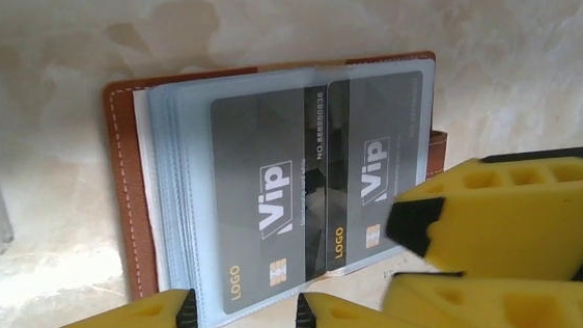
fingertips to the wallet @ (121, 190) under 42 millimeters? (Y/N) N
